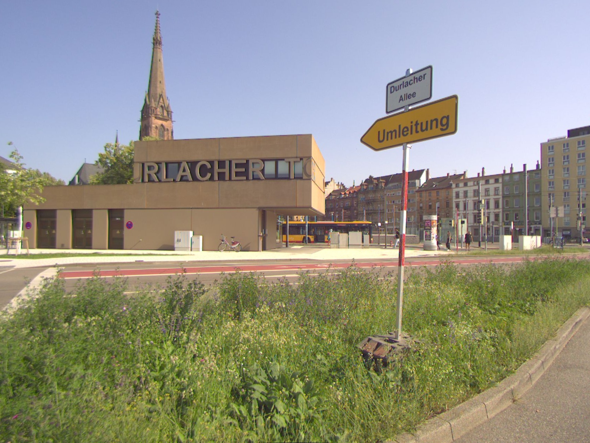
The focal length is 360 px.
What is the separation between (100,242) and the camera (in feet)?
86.5

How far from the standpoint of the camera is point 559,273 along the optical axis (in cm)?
839

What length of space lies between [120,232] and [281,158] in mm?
12617

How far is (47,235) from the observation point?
90.6 feet

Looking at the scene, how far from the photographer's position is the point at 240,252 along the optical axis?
20280 millimetres

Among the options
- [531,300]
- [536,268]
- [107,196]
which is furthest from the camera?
[107,196]

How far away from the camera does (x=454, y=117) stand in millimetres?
3157

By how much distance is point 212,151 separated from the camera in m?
25.1

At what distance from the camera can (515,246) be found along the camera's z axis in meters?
27.3

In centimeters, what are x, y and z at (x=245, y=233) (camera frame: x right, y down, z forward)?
(-334, 77, 2457)

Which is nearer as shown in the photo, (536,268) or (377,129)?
(377,129)

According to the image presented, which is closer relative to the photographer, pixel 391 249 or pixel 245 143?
pixel 245 143

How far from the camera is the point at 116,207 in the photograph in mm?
26429

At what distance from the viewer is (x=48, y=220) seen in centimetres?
2777

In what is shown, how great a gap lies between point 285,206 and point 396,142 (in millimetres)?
21901

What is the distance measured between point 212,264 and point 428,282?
883 centimetres

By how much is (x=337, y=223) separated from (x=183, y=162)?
2588 cm

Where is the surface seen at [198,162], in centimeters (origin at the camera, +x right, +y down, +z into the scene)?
(-670, -394, 2533)

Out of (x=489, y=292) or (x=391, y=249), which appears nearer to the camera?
(x=489, y=292)

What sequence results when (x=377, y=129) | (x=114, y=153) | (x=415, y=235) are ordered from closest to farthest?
(x=377, y=129)
(x=415, y=235)
(x=114, y=153)

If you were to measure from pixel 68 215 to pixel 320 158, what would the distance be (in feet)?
64.7

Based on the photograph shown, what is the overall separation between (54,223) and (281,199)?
17.2m

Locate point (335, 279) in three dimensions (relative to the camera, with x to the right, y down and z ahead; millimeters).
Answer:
(702, 964, 6282)
